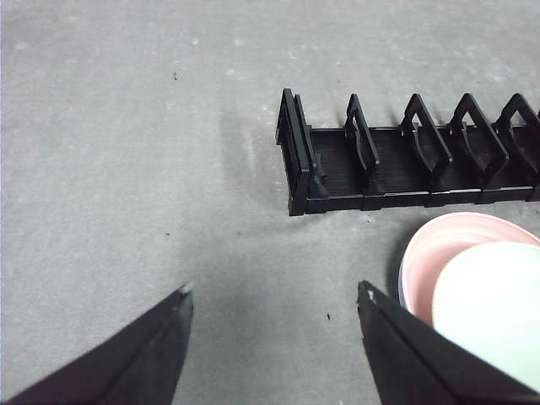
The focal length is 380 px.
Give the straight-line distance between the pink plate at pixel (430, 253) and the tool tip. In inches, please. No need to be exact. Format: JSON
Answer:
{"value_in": 13}
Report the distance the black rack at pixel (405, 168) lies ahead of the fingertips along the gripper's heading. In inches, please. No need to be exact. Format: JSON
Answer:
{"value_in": 14}
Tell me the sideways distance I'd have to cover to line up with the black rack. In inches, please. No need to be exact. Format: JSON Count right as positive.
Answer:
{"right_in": 6}
